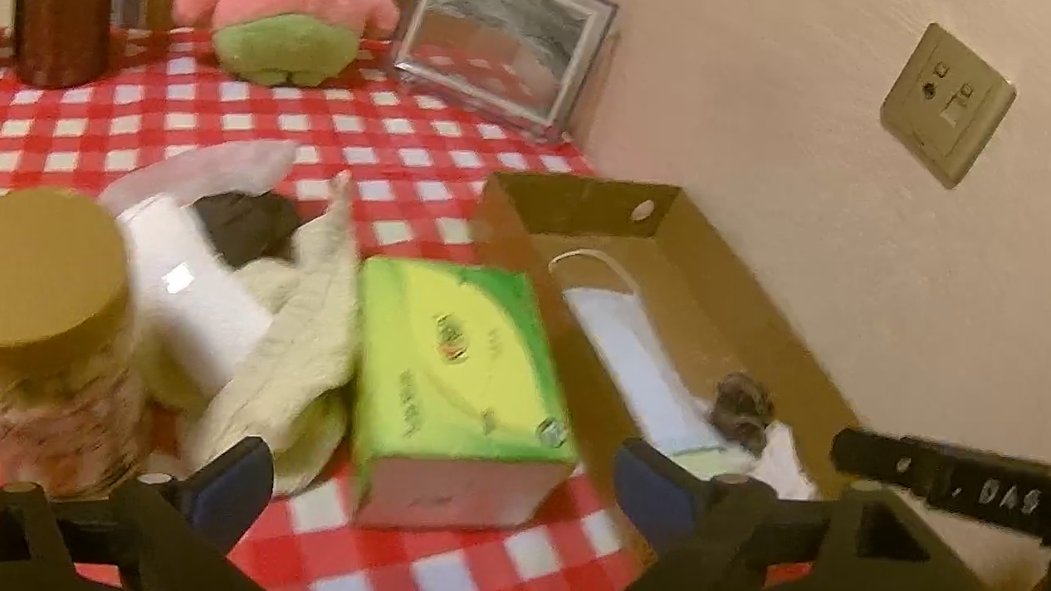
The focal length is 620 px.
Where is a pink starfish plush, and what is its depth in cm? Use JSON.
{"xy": [283, 8], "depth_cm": 54.3}
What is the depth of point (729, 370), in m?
0.49
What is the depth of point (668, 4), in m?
0.57
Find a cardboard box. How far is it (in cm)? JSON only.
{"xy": [462, 439], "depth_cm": 27.0}
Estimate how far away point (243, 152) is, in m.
0.40
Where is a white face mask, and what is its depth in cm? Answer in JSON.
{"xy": [670, 417], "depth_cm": 39.2}
